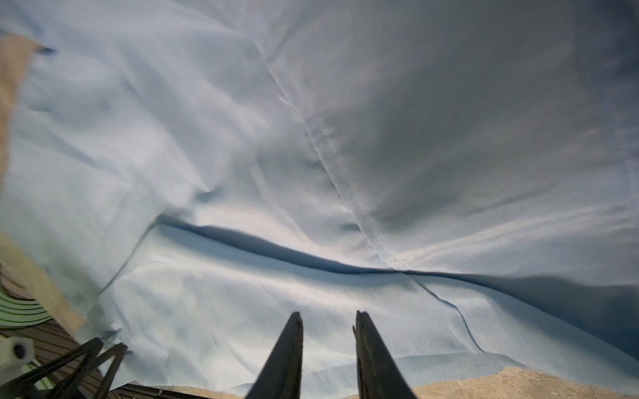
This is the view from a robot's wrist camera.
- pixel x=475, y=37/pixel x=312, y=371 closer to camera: pixel x=475, y=37
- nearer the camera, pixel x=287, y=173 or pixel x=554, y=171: pixel x=554, y=171
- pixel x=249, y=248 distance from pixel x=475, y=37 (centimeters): 17.7
